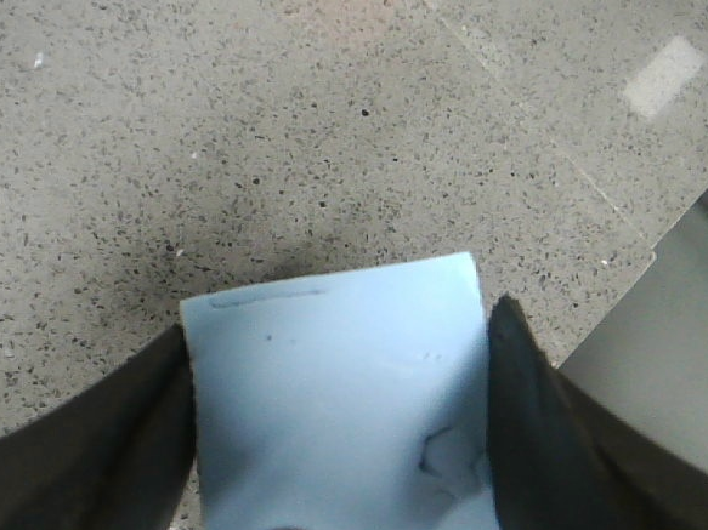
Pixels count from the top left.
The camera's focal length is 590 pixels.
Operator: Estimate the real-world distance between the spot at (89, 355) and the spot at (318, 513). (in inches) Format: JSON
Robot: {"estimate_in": 6.0}
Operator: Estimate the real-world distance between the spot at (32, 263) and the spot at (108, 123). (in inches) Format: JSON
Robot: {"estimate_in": 2.5}
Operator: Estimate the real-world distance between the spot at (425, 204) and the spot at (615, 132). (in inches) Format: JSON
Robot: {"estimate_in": 4.1}
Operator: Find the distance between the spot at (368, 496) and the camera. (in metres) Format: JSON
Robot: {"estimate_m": 0.109}
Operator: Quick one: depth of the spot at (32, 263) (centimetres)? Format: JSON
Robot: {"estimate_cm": 23.0}
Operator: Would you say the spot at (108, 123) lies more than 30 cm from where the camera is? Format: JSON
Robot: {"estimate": false}
